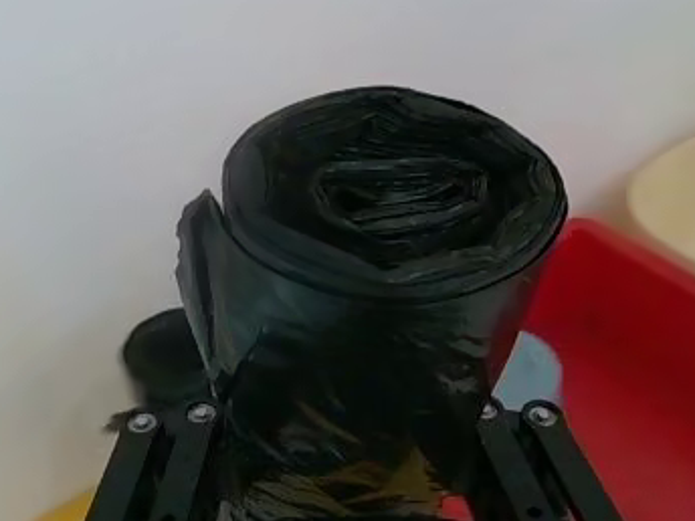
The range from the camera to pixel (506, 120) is 386 millimeters.
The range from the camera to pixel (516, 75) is 377 millimeters.
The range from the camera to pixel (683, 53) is 455 millimeters.
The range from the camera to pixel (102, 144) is 261 millimeters.
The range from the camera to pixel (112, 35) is 247 millimeters.
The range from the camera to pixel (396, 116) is 133 millimeters.
